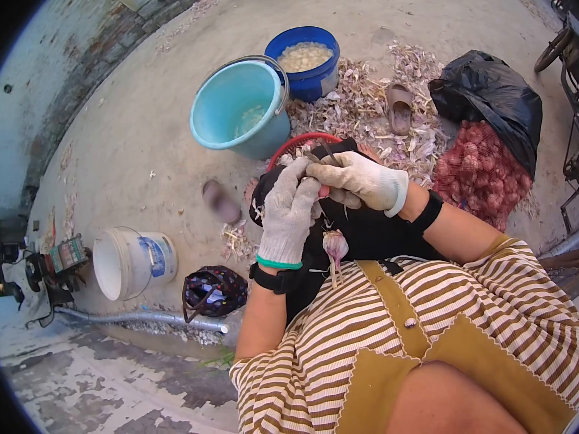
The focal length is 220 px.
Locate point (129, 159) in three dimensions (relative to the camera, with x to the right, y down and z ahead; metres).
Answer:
(-1.009, -0.358, 1.099)

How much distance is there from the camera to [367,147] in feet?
2.46

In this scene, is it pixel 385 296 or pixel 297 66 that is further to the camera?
pixel 297 66

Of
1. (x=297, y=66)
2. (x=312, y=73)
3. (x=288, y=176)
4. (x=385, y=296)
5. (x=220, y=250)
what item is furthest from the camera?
(x=220, y=250)

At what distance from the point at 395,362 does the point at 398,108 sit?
854 mm

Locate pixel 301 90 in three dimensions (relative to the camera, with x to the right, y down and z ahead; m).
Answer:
(0.039, -0.483, 0.754)

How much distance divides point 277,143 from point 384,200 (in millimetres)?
607

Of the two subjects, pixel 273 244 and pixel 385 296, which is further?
pixel 273 244

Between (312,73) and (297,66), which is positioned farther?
(297,66)

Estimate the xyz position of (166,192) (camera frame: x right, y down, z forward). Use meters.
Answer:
(-0.636, -0.125, 1.020)

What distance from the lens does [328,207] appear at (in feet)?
1.40

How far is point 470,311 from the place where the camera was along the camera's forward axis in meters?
0.14

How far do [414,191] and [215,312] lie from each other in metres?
0.79

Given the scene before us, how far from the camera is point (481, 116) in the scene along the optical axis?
457mm

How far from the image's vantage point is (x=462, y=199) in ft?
2.03

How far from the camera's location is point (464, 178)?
1.885 feet

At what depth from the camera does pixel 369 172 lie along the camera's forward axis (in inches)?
10.33

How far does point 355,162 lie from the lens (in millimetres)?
275

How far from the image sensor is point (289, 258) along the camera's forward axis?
290 millimetres

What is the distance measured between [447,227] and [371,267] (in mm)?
137

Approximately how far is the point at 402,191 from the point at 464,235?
0.373 feet

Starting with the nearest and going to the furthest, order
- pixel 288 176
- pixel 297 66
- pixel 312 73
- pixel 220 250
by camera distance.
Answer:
pixel 288 176
pixel 312 73
pixel 297 66
pixel 220 250

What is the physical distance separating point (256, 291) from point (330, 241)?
0.543 ft
